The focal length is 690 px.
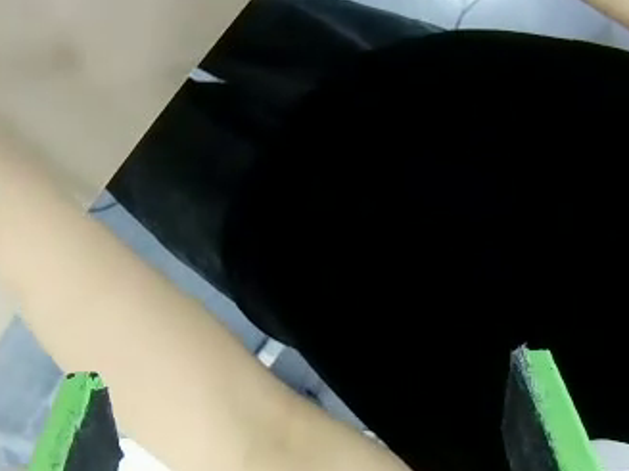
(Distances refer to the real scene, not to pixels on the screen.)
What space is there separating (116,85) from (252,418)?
0.32 metres

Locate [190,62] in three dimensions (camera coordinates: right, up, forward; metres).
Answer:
(-0.103, 0.145, 0.566)

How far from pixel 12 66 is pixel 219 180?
0.26m

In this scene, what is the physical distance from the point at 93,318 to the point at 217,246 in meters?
0.37

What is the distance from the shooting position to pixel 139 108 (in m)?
0.56

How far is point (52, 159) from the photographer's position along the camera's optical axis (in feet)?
1.75

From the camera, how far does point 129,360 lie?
12.72 inches

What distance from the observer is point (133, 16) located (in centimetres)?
51.8

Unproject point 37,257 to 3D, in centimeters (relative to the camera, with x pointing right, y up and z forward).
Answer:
(-13.1, -1.1, 31.4)

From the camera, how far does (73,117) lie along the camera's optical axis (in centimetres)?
52.6

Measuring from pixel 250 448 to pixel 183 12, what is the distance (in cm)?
36.3

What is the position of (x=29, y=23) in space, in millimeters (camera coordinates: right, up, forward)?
(-210, 156, 471)

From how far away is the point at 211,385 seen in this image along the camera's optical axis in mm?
332

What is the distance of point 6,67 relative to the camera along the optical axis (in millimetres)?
475

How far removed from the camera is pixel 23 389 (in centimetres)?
161.7

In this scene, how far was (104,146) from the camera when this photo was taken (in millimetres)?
554
